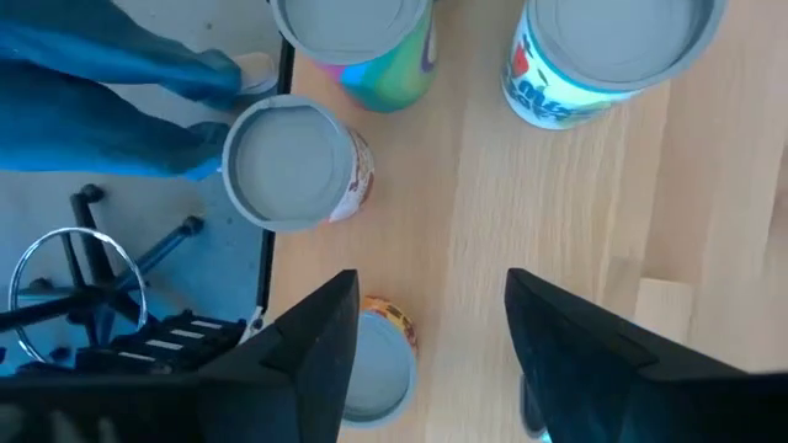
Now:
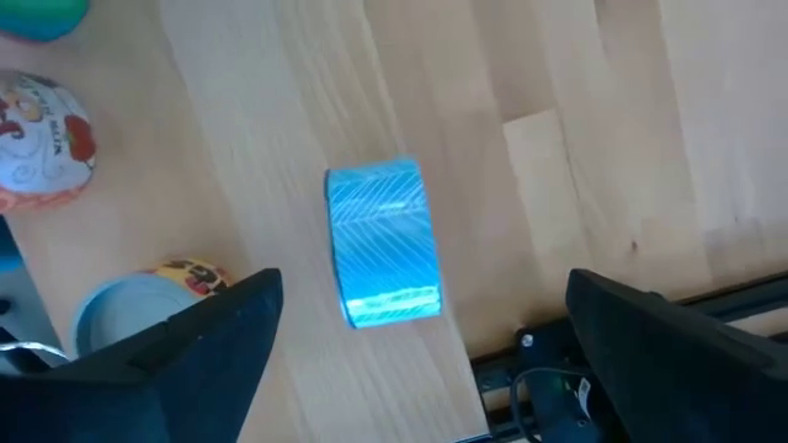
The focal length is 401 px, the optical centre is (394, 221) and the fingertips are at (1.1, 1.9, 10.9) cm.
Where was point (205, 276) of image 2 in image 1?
[409, 330]
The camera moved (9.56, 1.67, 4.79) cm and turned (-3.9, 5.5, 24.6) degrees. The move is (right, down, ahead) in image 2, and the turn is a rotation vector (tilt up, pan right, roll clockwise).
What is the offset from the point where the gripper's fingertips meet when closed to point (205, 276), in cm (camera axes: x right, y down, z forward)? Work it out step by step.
Match in image 1: (409, 330)
Lens distortion: small
Without the rotation = (409, 330) rotated by (3.9, -5.5, -24.6) degrees = (409, 294)
Disparity in x = 409 - 205 = 204 px
Pixels from centre = 409 - 394 = 15 px
Depth = (focal length · move right - pixels from centre · move ahead) / disparity = (401 · 9.56 - 15 · 4.79) / 204 = (3833.56 - 71.85) / 204 = 3761.71 / 204 = 18.4 cm
Right of the camera = (x - centre x) · depth / focal length = (205 - 394) · 18.4 / 401 = -8.7 cm
Down from the camera = (y - centre y) · depth / focal length = (276 - 221) · 18.4 / 401 = 2.5 cm
Offset = (right, down, depth) - fingertips = (-8.7, 2.5, 18.4) - (1.1, 1.9, 10.9) = (-9.8, 0.6, 7.5) cm
Between the fingers? no
